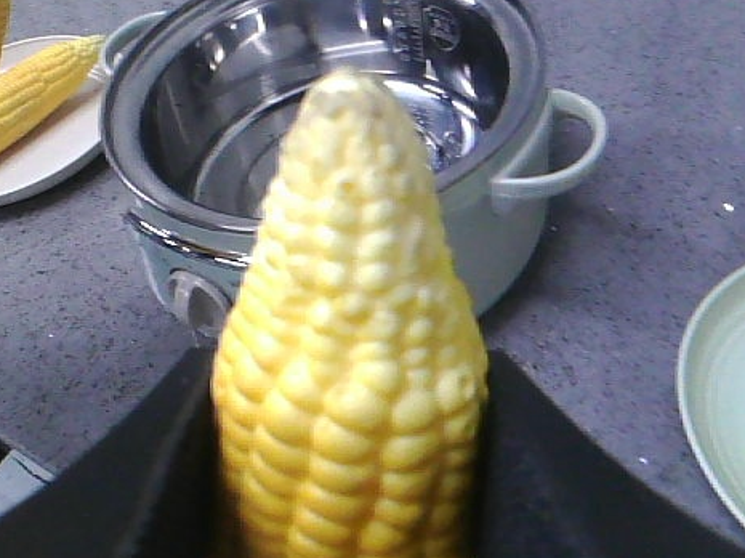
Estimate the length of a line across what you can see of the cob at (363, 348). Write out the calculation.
Actual size ≈ 3.4 cm
Edge pixels: (220, 343), (484, 353)
Size in the image = √((484 - 220)² + (353 - 343)²) = 264 px
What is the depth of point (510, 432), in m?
0.093
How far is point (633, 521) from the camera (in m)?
0.074
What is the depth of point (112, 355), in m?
0.470
